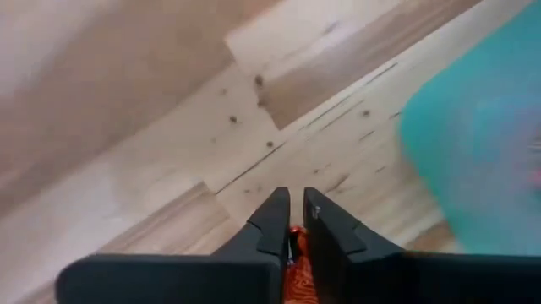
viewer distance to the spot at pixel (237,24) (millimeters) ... 107
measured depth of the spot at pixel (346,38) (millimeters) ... 116
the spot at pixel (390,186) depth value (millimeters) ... 136
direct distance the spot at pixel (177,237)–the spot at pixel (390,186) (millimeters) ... 105
